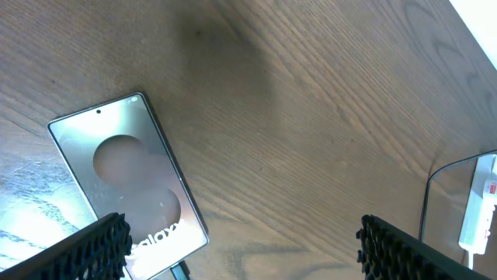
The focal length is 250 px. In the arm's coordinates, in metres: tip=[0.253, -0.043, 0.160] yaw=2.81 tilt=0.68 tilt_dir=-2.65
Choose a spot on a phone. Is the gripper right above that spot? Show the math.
Phone: pixel (127, 187)
Where the gripper would land: (164, 178)
Error right in the picture ≈ -0.033 m
Error up in the picture ≈ -0.006 m
Picture right, in the arm's axes = (cos(yaw), sin(yaw)) = (cos(2.81), sin(2.81)) = (-0.946, 0.326)
Picture up, in the arm's axes = (-sin(yaw), cos(yaw)) = (-0.326, -0.946)
Move = error right × picture right + error up × picture up = -0.033 × (-0.946, 0.326) + (-0.006) × (-0.326, -0.946) = (0.033, -0.005) m
New position = tip + move = (0.253, -0.043) + (0.033, -0.005) = (0.286, -0.048) m
Length of the move = √(0.033² + (-0.005)²) = 0.033 m
Lined up (within 0.02 m)? 0.033 ≥ 0.02, so no
